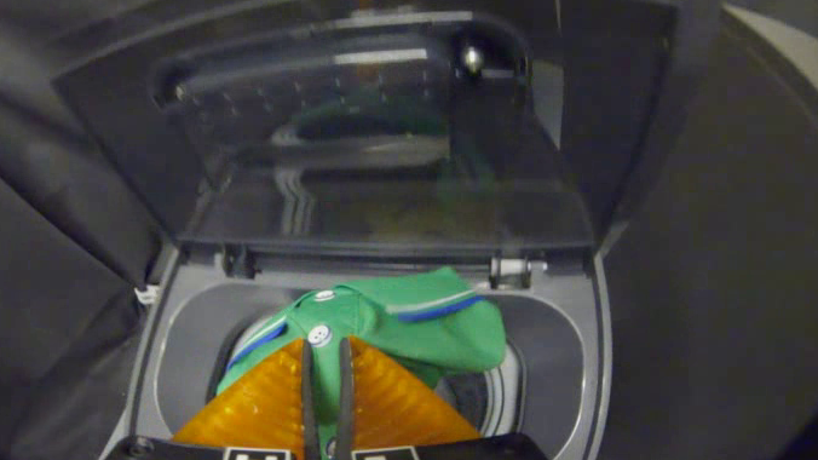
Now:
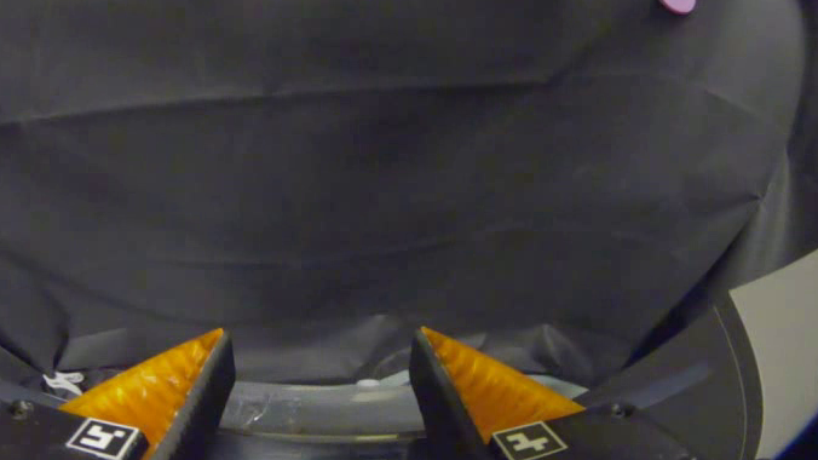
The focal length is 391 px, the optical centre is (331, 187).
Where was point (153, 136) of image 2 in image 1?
[225, 2]
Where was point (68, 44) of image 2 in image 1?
out of view
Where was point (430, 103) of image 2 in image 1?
out of view
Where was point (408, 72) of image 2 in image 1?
out of view
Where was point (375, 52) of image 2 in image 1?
out of view
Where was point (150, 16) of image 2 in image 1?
out of view
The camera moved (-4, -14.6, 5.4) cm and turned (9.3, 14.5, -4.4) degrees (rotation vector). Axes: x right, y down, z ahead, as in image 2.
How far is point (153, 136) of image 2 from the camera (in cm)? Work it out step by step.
Same point in image 1: (225, 2)
Lens distortion: too large to triangulate
Estimated depth: about 35.1 cm
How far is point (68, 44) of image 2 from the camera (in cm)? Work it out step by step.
Same point in image 1: out of view, so can't triangulate
Estimated depth: about 27.4 cm
